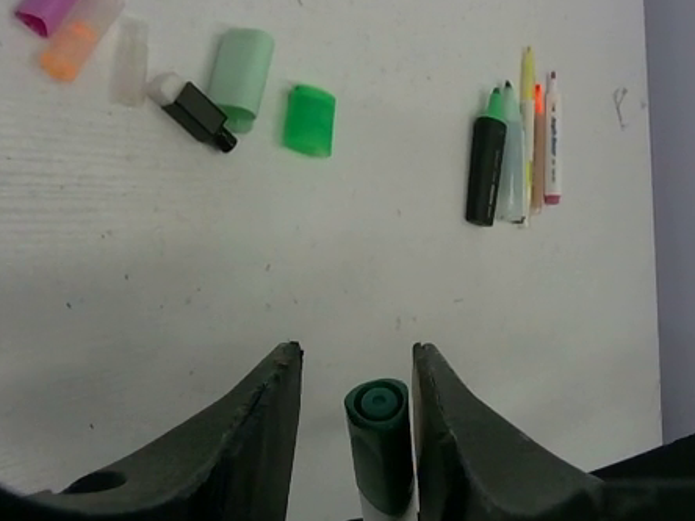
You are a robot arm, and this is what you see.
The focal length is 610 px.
**Quick one: depth of pixel (414,232)? (Unit: m)**
0.375

**What distance is pixel (64,221) from the camera at? (Unit: m)**
0.234

**distance from camera to pixel (138,35)? (Unit: m)**
0.252

**which of pixel (240,266) and pixel (608,130) does the camera see from farther away**
pixel (608,130)

